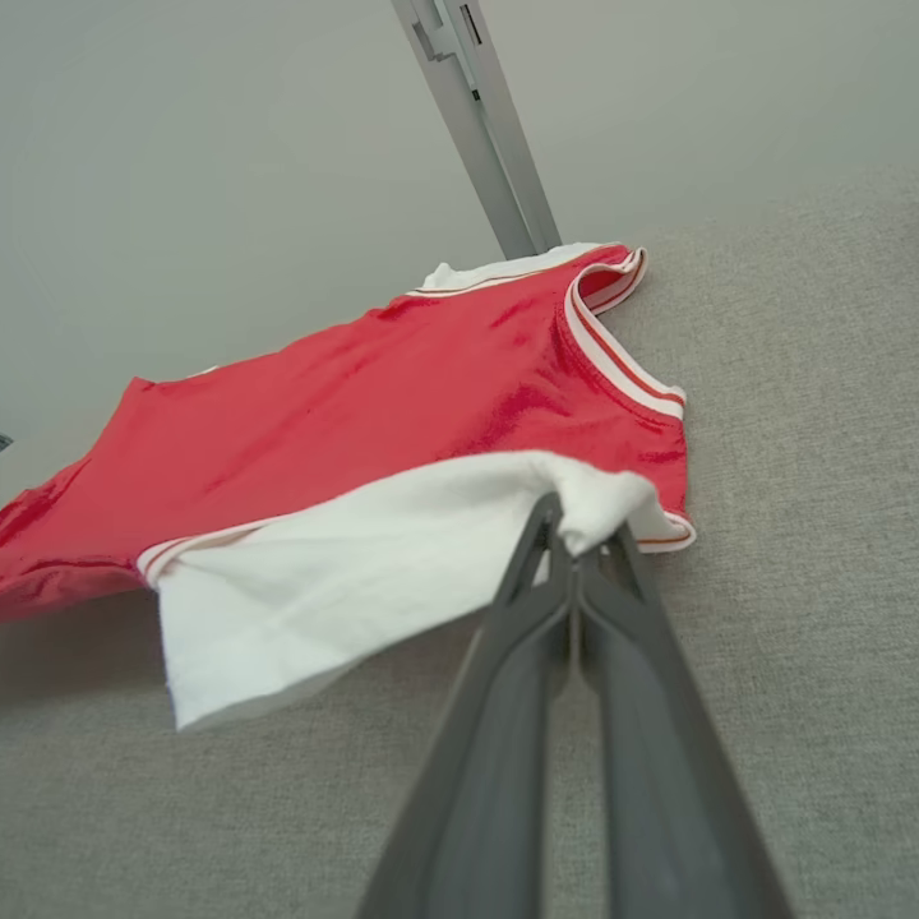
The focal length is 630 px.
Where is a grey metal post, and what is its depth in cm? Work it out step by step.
Location: (476, 120)
Endpoints: (450, 133), (514, 107)
Size in pixels = √((514 - 450)² + (133 - 107)²) = 69 px
Physical size ≈ 7.6 cm
Depth = focal length · physical size / size in pixels = 630 · 7.6 / 69 = 69.4 cm
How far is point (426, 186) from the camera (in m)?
0.73
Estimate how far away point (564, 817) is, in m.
0.18
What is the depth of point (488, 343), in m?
0.35
